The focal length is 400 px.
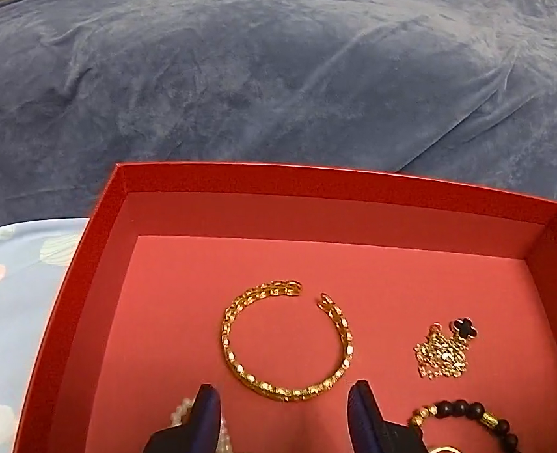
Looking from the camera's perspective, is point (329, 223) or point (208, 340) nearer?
point (208, 340)

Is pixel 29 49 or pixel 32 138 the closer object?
pixel 29 49

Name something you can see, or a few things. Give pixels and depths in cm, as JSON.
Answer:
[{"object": "big sofa", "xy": [270, 28], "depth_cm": 54.2}]

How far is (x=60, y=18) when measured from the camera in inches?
22.29

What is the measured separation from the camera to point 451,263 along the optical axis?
0.21m

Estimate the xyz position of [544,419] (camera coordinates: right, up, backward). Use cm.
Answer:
(13.0, -8.7, -14.7)

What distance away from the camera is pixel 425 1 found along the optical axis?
677 millimetres

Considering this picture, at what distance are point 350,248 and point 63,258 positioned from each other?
157 mm

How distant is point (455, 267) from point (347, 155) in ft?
1.40

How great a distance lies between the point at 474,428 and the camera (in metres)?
0.15

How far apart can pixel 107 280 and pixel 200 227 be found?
0.06 meters

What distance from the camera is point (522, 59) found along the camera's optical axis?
0.58 meters

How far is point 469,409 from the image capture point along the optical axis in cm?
14.9

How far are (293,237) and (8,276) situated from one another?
0.16 metres

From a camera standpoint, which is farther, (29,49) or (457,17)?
(457,17)

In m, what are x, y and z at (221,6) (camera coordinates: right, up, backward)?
(-0.087, 0.343, -0.554)

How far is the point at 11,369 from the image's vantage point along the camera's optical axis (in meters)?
0.15

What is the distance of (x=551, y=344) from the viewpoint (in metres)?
0.18
